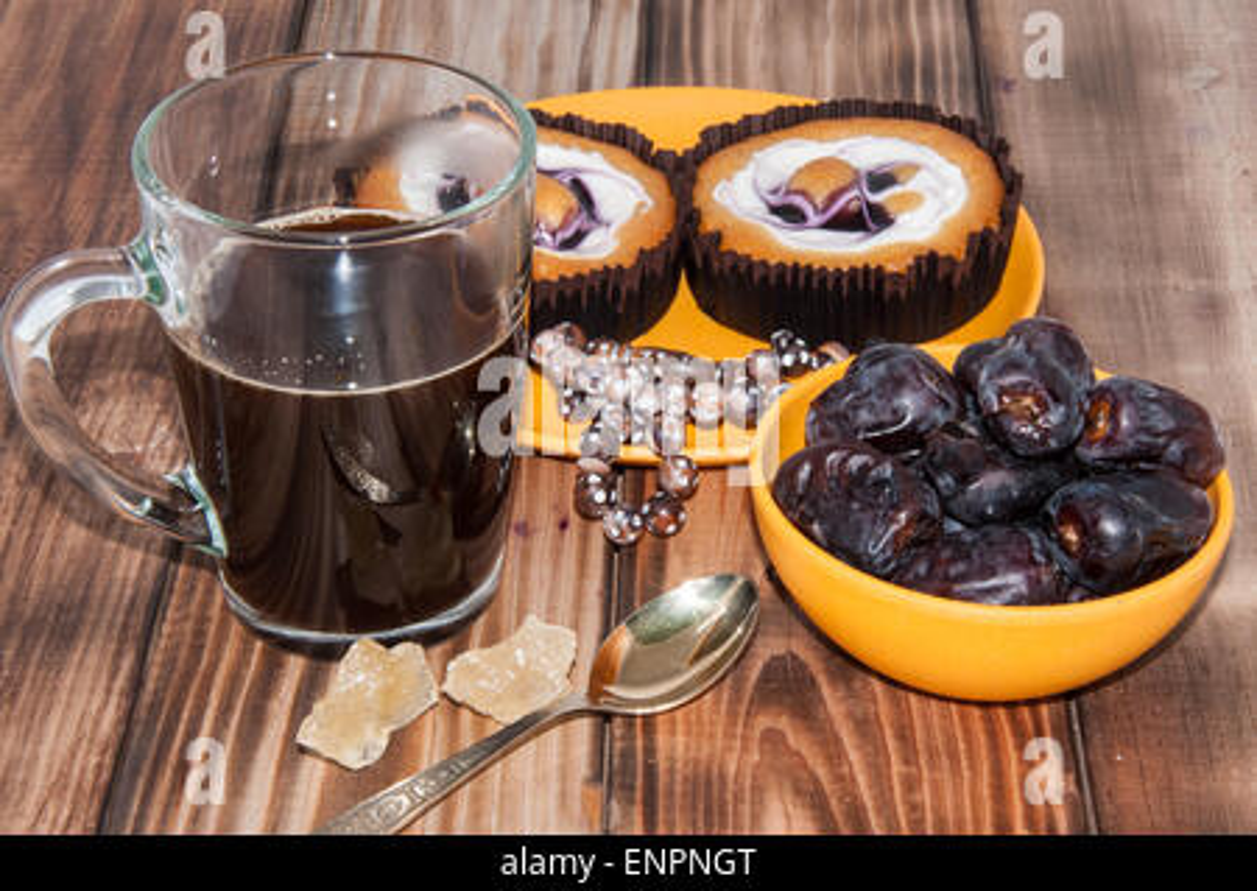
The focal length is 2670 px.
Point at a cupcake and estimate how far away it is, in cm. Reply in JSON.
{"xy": [850, 222], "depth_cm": 71.2}
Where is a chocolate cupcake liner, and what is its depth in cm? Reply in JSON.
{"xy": [858, 286], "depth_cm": 69.6}
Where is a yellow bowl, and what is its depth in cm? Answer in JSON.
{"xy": [965, 627], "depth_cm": 56.2}
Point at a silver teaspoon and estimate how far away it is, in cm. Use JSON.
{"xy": [618, 688], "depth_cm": 58.9}
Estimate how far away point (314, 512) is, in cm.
58.5
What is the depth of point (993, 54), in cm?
82.5
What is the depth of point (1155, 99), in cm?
79.9
